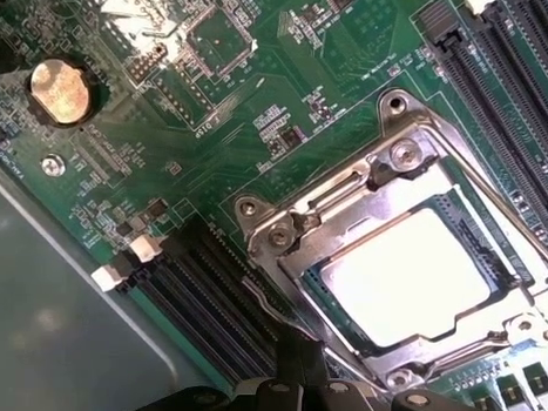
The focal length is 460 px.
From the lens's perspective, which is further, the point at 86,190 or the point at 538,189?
the point at 86,190

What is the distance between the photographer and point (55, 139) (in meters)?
0.154

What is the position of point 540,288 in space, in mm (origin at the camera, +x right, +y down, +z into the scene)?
(84, 26, 146)

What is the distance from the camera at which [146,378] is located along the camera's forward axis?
0.163m

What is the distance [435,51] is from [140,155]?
0.309 ft

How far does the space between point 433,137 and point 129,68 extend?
9.2 centimetres

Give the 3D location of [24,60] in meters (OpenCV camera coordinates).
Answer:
(-0.079, -0.046, 0.145)

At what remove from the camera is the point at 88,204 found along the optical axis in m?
0.162

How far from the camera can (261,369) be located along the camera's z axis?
176mm

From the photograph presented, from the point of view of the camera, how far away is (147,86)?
0.142 metres

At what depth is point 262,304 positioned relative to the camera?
16.5cm

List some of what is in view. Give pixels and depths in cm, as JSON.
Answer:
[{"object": "cpu", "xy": [412, 277], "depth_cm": 14.5}]

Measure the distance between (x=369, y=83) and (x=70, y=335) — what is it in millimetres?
125

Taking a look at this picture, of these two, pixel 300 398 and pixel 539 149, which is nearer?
pixel 300 398

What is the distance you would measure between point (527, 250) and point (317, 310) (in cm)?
6.9

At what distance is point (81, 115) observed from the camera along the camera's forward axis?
5.65 inches

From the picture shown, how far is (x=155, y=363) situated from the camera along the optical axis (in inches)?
6.73

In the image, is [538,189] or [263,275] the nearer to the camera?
[538,189]
